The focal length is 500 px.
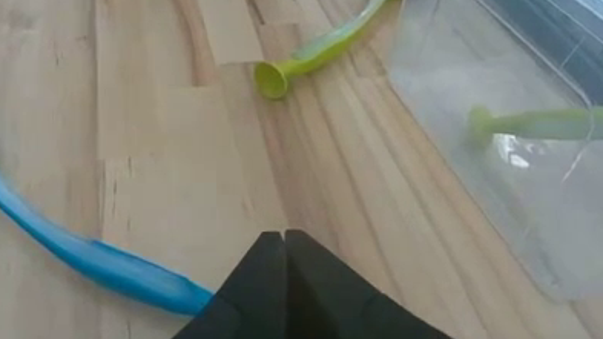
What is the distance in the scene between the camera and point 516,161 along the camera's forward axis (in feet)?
1.015

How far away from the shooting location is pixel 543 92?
27.6 centimetres

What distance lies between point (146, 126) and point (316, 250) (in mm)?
272

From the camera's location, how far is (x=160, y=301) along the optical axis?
243 mm

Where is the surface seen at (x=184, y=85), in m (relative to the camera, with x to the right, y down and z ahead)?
(-0.090, -0.065, 0.374)

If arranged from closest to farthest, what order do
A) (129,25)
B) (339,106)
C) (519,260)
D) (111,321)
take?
(111,321)
(519,260)
(339,106)
(129,25)

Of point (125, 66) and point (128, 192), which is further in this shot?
point (125, 66)

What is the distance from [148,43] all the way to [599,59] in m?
0.311

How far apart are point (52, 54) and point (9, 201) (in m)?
0.163

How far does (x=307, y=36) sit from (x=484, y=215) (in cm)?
21.1

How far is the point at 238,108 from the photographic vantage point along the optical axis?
14.38 inches

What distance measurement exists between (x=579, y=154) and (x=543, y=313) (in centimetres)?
9.2

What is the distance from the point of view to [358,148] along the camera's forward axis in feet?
1.167

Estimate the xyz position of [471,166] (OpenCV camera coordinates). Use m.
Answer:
(0.110, -0.002, 0.344)

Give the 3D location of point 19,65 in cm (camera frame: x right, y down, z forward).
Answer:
(-22.1, -8.2, 36.2)

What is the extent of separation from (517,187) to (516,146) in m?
0.025

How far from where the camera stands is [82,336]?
0.238 m

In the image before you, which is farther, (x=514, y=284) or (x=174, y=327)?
(x=514, y=284)

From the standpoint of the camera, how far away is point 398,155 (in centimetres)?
35.7

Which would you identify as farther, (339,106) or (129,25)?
(129,25)

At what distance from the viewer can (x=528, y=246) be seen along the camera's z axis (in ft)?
1.026

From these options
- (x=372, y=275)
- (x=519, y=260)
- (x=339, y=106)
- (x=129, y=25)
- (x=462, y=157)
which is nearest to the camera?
(x=372, y=275)

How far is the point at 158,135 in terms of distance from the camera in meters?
0.335
